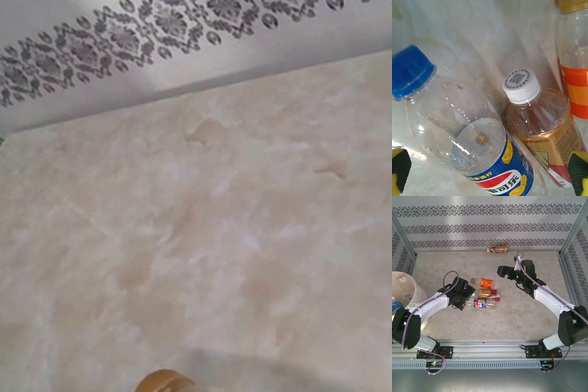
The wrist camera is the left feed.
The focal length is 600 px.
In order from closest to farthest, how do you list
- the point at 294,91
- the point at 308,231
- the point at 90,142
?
the point at 308,231 < the point at 294,91 < the point at 90,142

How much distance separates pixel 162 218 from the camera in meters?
0.508

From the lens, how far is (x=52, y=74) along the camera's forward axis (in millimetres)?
677

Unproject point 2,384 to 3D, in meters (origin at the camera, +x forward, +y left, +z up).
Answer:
(0.502, 0.166, -0.161)

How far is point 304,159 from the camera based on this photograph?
448mm

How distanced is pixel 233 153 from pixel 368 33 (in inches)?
5.59

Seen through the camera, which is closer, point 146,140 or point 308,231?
point 308,231

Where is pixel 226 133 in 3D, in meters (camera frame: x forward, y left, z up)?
(0.524, -0.027, 0.053)

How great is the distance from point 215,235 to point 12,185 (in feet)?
1.144

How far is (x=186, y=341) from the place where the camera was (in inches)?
16.08

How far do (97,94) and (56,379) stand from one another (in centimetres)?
33.3

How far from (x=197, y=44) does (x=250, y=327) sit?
28.7cm

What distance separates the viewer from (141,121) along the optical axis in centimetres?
62.3

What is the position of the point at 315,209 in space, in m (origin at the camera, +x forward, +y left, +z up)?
(0.411, -0.083, -0.010)

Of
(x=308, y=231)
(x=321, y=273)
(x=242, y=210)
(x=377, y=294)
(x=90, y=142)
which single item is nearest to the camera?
(x=377, y=294)

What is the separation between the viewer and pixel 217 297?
0.416m

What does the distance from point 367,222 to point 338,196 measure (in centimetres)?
3.4

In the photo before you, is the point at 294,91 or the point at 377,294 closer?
the point at 377,294

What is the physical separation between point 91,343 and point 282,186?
0.192 m

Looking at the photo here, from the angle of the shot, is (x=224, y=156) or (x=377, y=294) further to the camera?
(x=224, y=156)

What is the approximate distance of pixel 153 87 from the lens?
634 mm

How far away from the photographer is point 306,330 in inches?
14.03

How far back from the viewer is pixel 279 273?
0.396 m
